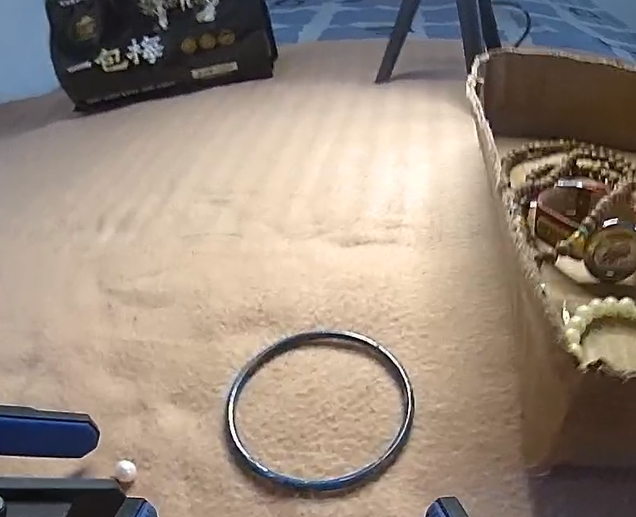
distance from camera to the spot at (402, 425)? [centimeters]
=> Roughly 16.4 centimeters.
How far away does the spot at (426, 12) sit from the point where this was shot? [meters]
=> Roughly 0.745 meters.
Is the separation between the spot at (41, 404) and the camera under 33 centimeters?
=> Yes.
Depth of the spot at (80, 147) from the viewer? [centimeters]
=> Roughly 43.3 centimeters.
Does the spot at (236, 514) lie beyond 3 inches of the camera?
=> Yes.
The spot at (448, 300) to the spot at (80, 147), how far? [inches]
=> Roughly 15.0 inches.
